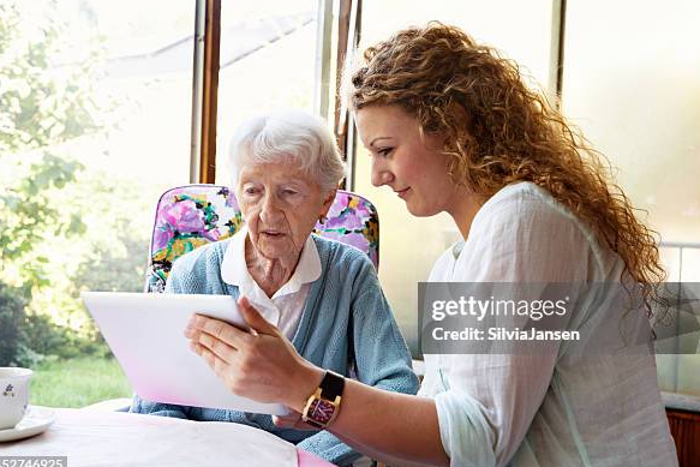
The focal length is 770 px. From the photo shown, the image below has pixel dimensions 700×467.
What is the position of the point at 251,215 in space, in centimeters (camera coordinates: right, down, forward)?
(-21, -4, 161)

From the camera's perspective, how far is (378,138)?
1.25m

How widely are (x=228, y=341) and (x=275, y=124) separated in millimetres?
683

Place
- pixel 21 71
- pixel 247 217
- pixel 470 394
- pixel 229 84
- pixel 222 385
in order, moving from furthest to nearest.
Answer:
pixel 229 84
pixel 21 71
pixel 247 217
pixel 222 385
pixel 470 394

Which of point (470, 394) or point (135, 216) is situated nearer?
point (470, 394)

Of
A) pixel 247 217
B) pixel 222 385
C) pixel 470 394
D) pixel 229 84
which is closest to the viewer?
pixel 470 394

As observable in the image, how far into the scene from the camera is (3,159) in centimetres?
276

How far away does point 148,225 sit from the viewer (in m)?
3.44

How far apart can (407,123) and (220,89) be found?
154 cm

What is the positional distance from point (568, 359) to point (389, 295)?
223 centimetres

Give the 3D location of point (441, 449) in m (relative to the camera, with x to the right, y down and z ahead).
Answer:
(0.12, 0.29, 1.01)

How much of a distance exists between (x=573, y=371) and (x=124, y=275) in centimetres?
269

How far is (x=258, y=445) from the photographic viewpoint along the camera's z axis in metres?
1.06

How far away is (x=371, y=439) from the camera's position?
102 centimetres

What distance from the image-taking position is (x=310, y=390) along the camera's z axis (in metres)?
1.03

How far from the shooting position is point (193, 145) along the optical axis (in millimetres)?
2608

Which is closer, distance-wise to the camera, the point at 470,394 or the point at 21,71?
the point at 470,394

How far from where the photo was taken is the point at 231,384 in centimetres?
105

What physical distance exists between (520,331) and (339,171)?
77 centimetres

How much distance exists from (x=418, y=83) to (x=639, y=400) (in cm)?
56

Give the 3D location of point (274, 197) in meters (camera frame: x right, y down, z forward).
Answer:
(-0.16, -0.08, 1.60)

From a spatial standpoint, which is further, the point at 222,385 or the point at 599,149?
the point at 599,149

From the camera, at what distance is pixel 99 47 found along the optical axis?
10.2ft
